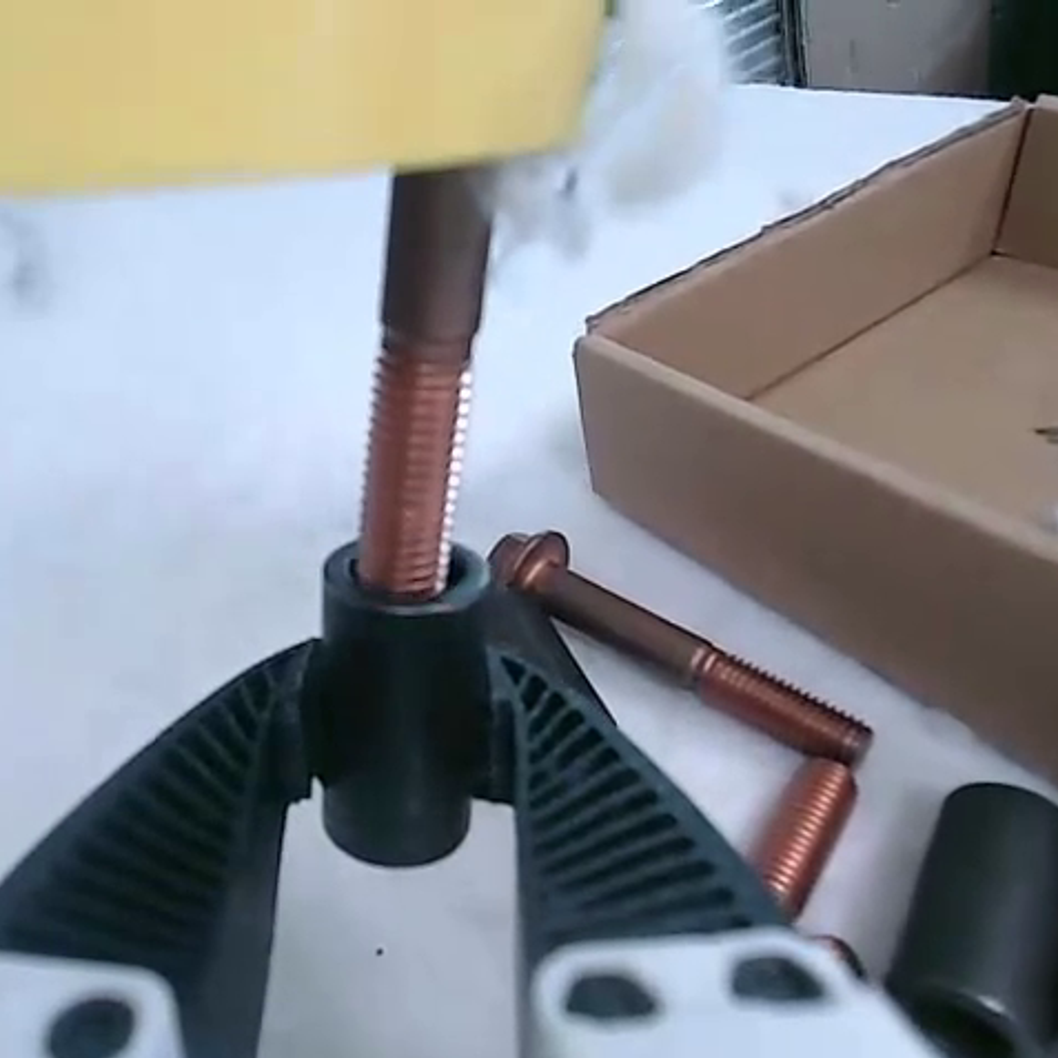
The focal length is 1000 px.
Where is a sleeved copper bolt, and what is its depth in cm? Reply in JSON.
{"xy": [529, 564], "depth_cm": 19.0}
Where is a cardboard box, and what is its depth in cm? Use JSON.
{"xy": [855, 411], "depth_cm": 23.9}
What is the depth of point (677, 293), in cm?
22.2
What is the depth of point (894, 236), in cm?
25.8
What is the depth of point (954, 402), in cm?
23.5
